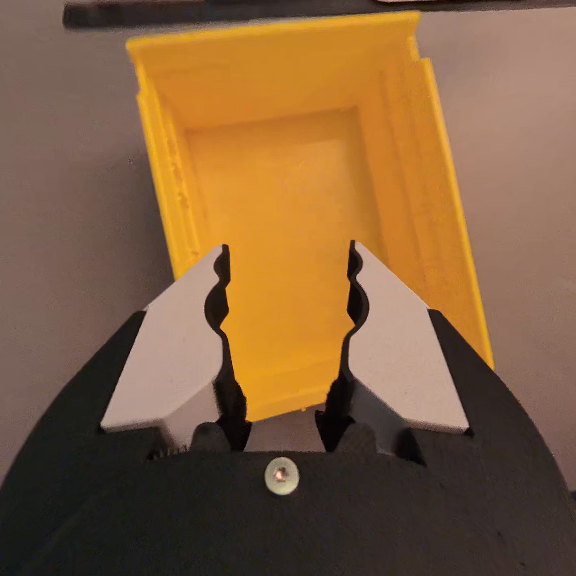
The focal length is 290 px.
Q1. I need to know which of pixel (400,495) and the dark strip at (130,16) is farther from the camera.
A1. The dark strip at (130,16)

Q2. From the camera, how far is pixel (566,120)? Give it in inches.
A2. Approx. 13.3 inches

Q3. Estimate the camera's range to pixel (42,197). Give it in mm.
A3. Approx. 275 millimeters

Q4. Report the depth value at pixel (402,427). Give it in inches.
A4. Approx. 2.5 inches

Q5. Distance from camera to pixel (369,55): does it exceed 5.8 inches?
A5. Yes

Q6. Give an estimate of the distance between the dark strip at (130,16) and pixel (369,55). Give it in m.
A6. Approx. 0.240 meters

